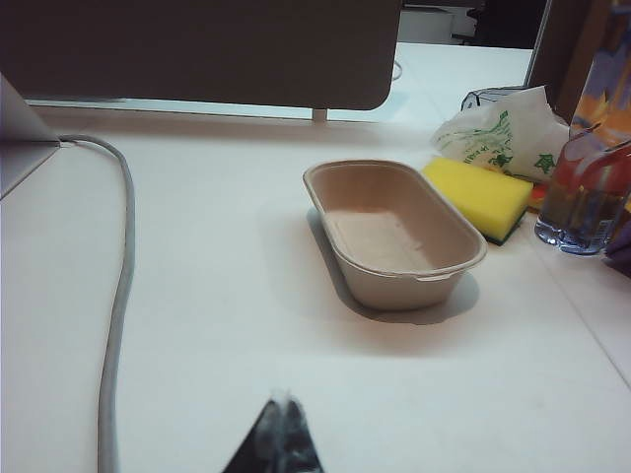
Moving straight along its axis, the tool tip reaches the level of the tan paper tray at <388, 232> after 0.30 meters.
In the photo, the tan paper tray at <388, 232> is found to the right of the gripper.
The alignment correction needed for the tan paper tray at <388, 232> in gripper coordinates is 0.07 meters to the right and 0.14 meters down.
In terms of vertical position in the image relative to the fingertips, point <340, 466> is further down.
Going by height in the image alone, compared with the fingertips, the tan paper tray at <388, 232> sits higher.
